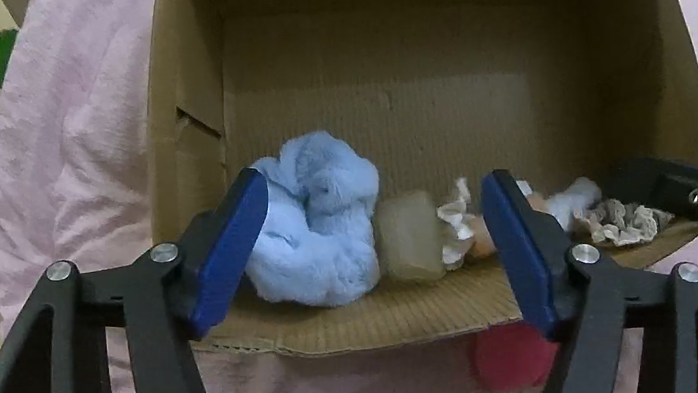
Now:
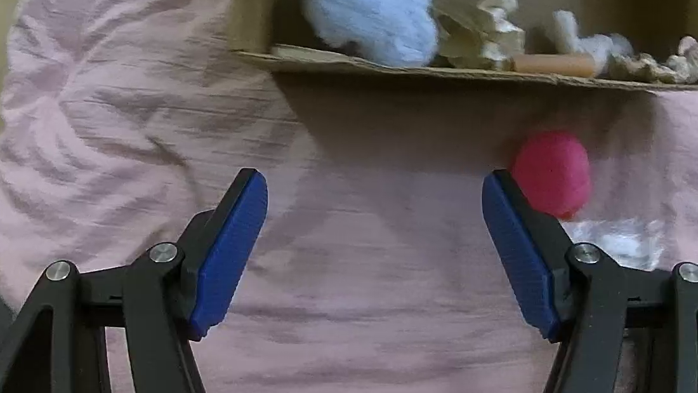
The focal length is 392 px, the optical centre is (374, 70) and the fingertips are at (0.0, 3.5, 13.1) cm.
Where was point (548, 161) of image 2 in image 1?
[507, 349]
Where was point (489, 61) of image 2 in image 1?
[443, 266]
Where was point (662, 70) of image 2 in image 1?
[626, 238]
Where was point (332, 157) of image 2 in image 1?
[300, 369]
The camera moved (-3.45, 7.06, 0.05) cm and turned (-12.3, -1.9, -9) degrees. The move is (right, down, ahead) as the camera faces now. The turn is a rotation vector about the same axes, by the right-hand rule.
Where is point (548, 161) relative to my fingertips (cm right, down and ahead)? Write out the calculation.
Match in image 1: (507, 349)
Lens distortion: too large to triangulate
Depth by eye ≈ 18.2 cm
Right of the camera ≈ 8.9 cm
Down from the camera ≈ 4.6 cm
Offset = (right, down, depth) − fingertips = (8.9, 4.6, 18.2) − (0.0, 3.5, 13.1) = (8.9, 1.1, 5.1) cm
Between the fingers? no
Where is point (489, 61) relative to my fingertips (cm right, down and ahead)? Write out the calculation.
Match in image 1: (443, 266)
Lens distortion: too large to triangulate
Depth by eye ≈ 20.8 cm
Right of the camera ≈ 6.3 cm
Down from the camera ≈ -0.5 cm
Offset = (right, down, depth) − fingertips = (6.3, -0.5, 20.8) − (0.0, 3.5, 13.1) = (6.3, -4.0, 7.7) cm
Between the fingers? no
